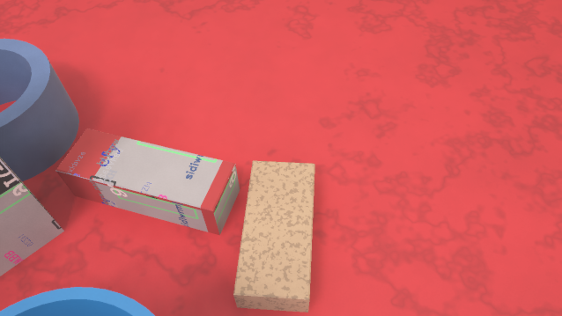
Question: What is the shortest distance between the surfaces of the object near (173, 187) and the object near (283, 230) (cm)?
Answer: 0.9

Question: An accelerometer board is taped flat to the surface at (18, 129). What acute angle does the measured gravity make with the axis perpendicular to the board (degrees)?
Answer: 90

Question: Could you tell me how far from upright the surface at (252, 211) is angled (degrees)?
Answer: 90

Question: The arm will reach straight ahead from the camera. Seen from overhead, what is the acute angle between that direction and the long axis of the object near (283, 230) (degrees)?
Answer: 6

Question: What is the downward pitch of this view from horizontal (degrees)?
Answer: 51

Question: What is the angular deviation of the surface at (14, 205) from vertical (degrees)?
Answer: 0

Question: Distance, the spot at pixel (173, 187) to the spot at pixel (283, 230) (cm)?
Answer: 7.0

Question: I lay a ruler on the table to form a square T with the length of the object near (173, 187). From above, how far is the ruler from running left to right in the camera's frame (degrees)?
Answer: 72

